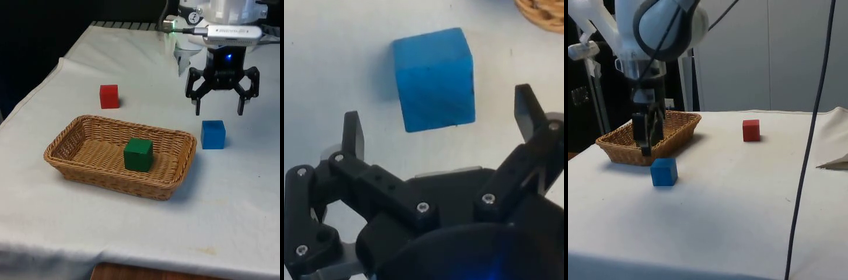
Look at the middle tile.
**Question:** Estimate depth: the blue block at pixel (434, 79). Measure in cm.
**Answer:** 28.1 cm

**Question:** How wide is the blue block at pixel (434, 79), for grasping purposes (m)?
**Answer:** 0.048 m

